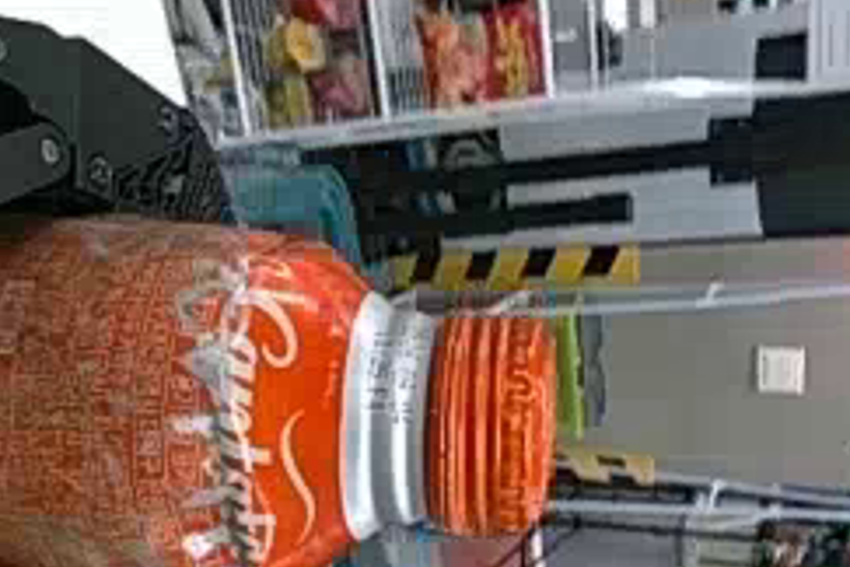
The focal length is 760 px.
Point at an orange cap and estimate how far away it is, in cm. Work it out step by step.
Pixel: (491, 425)
Opposite edges: (491, 320), (491, 533)
Apparent span = 533 - 320 = 213 px
True span ≈ 4.0 cm
Depth = focal length · true span / apparent span = 760 · 4.0 / 213 = 14.3 cm
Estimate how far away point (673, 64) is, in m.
1.804
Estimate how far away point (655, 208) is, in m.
2.075
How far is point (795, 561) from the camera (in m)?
7.423
